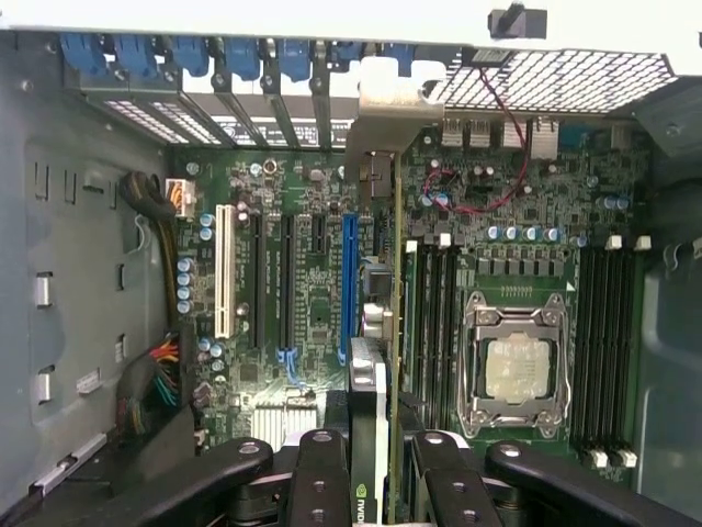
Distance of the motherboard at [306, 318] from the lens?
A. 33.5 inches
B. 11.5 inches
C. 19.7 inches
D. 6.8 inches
B. 11.5 inches
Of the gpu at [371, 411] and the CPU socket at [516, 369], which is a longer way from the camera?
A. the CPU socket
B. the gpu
A. the CPU socket
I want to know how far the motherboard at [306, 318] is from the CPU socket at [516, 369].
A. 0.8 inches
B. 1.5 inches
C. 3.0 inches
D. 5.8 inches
D. 5.8 inches
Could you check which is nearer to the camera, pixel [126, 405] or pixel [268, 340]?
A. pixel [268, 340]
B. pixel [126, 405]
B. pixel [126, 405]
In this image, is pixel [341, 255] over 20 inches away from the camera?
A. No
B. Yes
A. No
